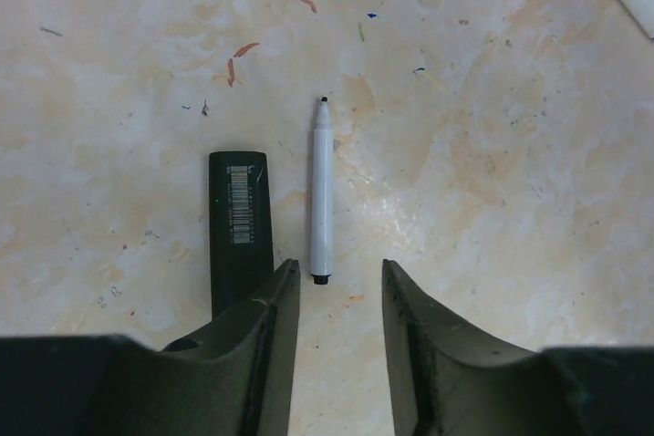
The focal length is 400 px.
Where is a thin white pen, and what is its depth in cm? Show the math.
Pixel: (321, 192)
Opposite edges: (320, 284), (322, 99)
Size in the image = sqrt((322 - 320)^2 + (284 - 99)^2) = 185 px
Real size: about 8.4 cm
Depth = focal length * real size / size in the image = 400 * 8.4 / 185 = 18.2 cm
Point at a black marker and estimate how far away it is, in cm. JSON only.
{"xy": [239, 214], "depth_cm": 16.4}
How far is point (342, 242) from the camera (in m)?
0.192
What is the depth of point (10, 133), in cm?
15.0
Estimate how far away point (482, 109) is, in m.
0.205
